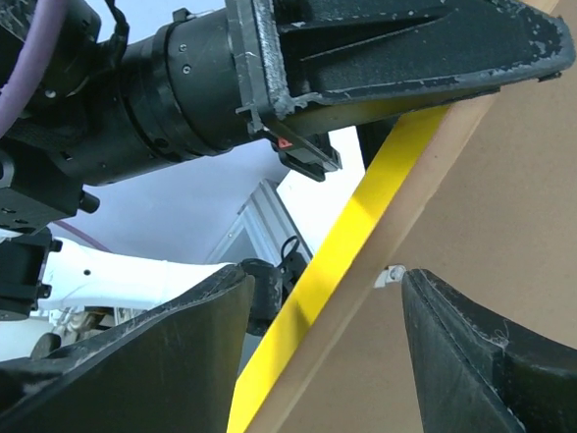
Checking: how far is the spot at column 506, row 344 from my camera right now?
I'd estimate 0.074 metres.
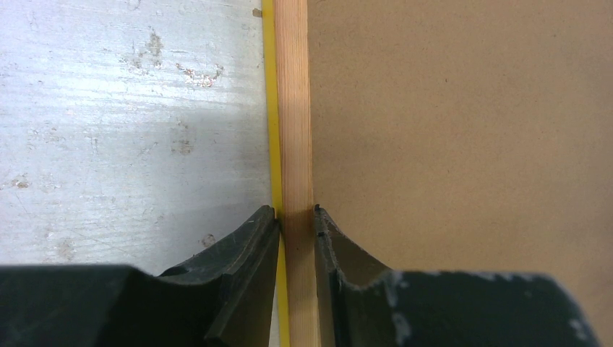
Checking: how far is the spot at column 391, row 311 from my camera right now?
I'd estimate 0.031 metres.
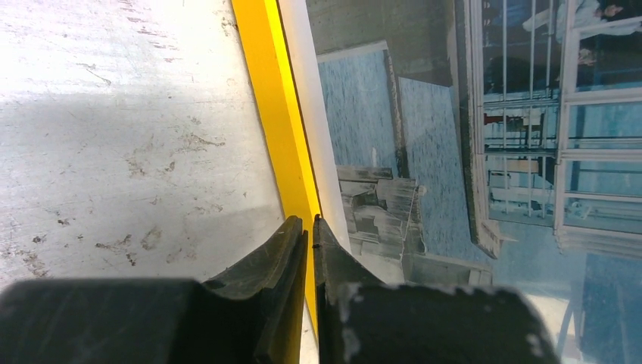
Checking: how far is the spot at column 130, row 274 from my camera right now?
I'd estimate 0.137 metres.
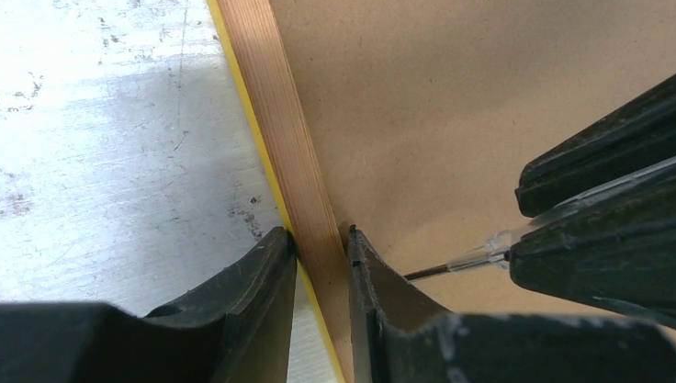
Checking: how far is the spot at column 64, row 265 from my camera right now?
I'd estimate 0.127 metres.
